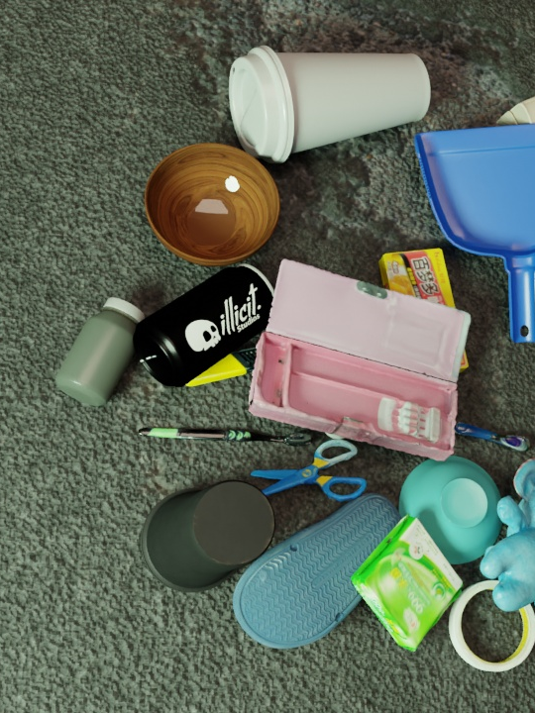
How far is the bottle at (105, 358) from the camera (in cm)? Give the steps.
Opposite edges: (129, 302), (75, 399)
Actual span across the line of sight ≈ 11.7 cm
Span in pixels = sqrt((129 - 75)^2 + (399 - 302)^2) = 111 px
Focal length ≈ 910 px
Depth = focal length * actual span / span in pixels = 910 * 11.7 / 111 = 95.9 cm
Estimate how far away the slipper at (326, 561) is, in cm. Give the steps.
Opposite edges: (236, 620), (400, 517)
Actual span across the line of sight ≈ 20.0 cm
Span in pixels = sqrt((400 - 236)^2 + (620 - 517)^2) = 194 px
Depth = focal length * actual span / span in pixels = 910 * 20.0 / 194 = 93.8 cm
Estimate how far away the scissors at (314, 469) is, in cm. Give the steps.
Opposite edges: (262, 492), (357, 452)
Actual span across the line of sight ≈ 11.2 cm
Span in pixels = sqrt((357 - 262)^2 + (492 - 452)^2) = 103 px
Depth = focal length * actual span / span in pixels = 910 * 11.2 / 103 = 99.0 cm
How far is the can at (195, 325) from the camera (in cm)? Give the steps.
Opposite edges: (143, 364), (269, 283)
Actual span across the line of sight ≈ 16.1 cm
Span in pixels = sqrt((269 - 143)^2 + (364 - 283)^2) = 150 px
Depth = focal length * actual span / span in pixels = 910 * 16.1 / 150 = 97.7 cm
